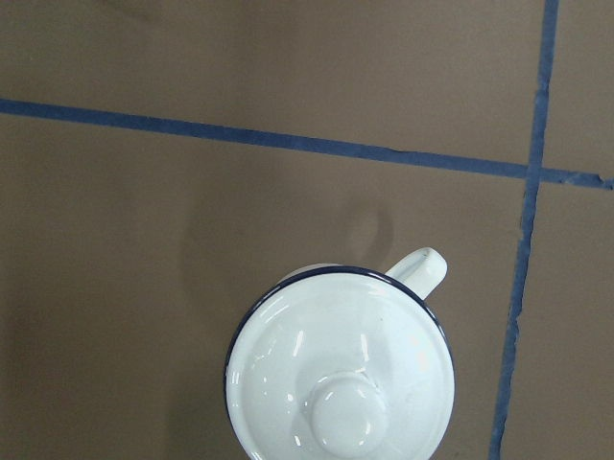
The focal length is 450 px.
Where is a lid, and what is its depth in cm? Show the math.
Pixel: (340, 373)
Opposite edges: (227, 362), (451, 362)
Span in pixels = 451 − 227 = 224 px
Real span ≈ 9.2 cm
Depth = focal length × real span ÷ span in pixels = 450 × 9.2 ÷ 224 = 18.5 cm
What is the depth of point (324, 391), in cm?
17.0
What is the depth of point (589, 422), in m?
0.319
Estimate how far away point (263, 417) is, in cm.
17.7
